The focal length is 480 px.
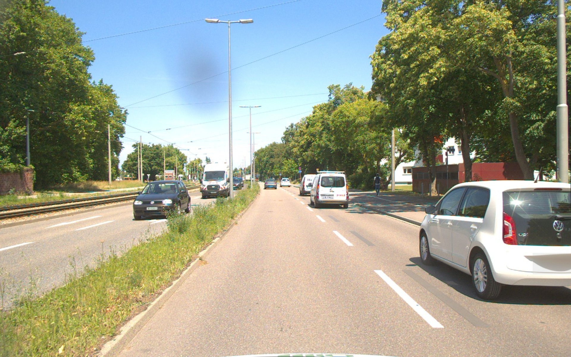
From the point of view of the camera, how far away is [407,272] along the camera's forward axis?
26.1 ft

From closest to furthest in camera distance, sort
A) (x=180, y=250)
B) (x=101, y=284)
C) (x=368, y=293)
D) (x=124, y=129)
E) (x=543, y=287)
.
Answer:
(x=543, y=287) < (x=101, y=284) < (x=368, y=293) < (x=180, y=250) < (x=124, y=129)

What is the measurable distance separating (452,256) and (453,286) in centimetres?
53

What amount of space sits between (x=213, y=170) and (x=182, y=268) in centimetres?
3240

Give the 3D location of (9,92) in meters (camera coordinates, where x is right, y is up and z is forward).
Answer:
(-23.70, 6.73, 40.56)

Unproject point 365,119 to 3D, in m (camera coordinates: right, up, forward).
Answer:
(7.11, 5.01, 45.23)

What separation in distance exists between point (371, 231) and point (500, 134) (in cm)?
1687

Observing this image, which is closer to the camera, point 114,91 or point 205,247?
point 205,247

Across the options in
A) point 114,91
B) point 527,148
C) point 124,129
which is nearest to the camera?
point 527,148

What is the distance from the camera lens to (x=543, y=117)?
19404 mm

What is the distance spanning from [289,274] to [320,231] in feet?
21.0

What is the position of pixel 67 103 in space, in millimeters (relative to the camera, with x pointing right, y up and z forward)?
(-27199, 8476, 58783)

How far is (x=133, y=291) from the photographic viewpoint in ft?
19.5

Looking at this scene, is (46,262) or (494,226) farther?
(46,262)

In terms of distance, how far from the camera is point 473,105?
986 inches

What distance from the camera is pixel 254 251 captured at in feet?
33.5

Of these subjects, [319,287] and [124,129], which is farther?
[124,129]

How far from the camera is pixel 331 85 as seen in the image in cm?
6501

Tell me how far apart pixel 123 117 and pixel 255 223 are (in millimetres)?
68671

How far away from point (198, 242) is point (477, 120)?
19126 mm

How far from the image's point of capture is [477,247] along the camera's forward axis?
6.42 m

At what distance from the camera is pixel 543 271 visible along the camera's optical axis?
5.26 metres

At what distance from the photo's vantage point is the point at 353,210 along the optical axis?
2355cm
